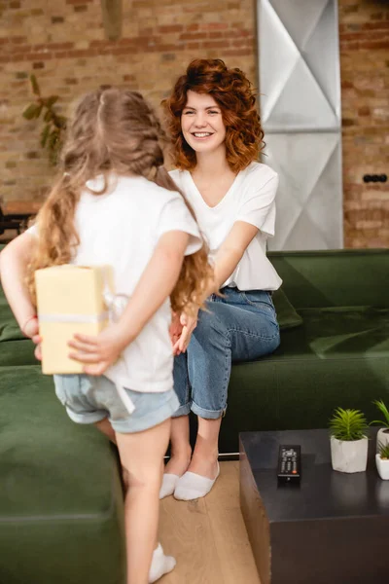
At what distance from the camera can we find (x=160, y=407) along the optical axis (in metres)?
1.42

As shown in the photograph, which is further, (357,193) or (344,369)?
(357,193)

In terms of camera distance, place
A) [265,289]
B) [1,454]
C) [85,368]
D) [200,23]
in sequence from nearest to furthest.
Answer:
1. [85,368]
2. [1,454]
3. [265,289]
4. [200,23]

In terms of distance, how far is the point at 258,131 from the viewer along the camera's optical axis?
94.1 inches

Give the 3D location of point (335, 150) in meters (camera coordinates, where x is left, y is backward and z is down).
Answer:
(-1.12, -5.59, -1.12)

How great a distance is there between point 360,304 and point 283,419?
40.8 inches

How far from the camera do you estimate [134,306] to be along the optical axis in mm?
1326

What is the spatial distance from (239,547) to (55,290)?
0.96 m

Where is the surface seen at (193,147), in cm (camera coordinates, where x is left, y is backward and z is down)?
(0, -237, -49)

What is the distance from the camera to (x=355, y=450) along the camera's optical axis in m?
1.70

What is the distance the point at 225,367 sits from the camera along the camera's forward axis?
2188 millimetres

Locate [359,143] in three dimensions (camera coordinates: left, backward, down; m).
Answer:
(-1.40, -5.96, -1.26)

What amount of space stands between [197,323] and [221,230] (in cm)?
40

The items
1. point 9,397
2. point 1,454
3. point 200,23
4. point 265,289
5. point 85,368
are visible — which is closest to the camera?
point 85,368

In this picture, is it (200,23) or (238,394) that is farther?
(200,23)

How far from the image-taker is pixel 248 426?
7.68ft

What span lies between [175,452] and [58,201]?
111cm

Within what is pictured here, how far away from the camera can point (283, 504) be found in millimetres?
1559

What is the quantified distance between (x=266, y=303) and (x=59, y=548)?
1266mm

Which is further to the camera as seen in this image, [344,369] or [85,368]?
[344,369]

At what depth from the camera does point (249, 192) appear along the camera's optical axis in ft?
7.74

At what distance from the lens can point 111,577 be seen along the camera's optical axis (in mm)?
1399

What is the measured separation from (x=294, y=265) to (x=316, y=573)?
184cm
